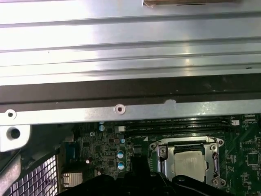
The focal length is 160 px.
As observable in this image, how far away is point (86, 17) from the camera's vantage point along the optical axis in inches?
9.65

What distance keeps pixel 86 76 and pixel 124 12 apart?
4.49 inches

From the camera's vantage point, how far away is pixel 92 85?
72 mm

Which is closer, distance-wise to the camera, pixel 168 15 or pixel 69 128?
pixel 69 128

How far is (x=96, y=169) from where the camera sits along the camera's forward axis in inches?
8.62

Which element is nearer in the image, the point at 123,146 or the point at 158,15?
the point at 123,146

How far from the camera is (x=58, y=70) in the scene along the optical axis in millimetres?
253

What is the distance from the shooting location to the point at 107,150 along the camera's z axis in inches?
8.68

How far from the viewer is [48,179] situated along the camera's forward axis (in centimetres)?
16.5

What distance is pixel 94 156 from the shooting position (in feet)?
0.724

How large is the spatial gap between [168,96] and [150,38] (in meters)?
0.199

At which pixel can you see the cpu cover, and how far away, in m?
(162, 165), 0.215 m

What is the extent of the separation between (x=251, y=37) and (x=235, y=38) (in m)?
0.026

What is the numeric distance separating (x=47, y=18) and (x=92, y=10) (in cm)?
6.8

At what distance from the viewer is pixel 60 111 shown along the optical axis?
7.3cm

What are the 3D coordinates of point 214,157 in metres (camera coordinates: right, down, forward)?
(0.115, 0.078, 0.216)

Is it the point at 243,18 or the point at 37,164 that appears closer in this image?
the point at 37,164

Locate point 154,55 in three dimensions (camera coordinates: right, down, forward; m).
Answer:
(0.038, -0.069, 0.254)
